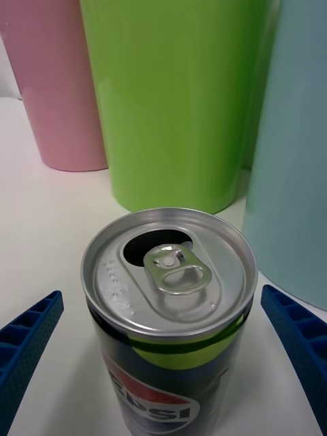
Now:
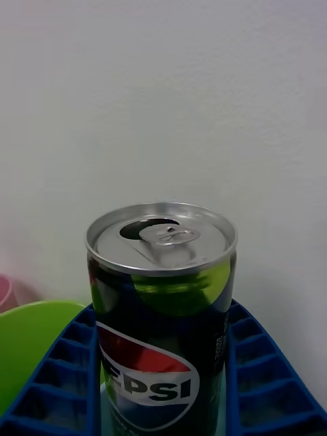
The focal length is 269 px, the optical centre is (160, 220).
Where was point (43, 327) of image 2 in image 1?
out of view
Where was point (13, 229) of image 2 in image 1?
out of view
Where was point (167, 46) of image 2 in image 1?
out of view
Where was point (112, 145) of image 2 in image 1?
out of view
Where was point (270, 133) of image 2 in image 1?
out of view
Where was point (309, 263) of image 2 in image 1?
out of view
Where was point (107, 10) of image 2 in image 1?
out of view
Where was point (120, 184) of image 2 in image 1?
out of view
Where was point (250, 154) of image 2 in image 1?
out of view
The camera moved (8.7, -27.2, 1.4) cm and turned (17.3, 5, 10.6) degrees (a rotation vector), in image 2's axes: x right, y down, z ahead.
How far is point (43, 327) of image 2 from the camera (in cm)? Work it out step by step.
Match in image 1: out of view, so can't triangulate
Depth by eye ≈ 31.0 cm
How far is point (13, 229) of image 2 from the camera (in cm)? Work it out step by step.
Match in image 1: out of view, so can't triangulate
Depth by eye ≈ 34.6 cm
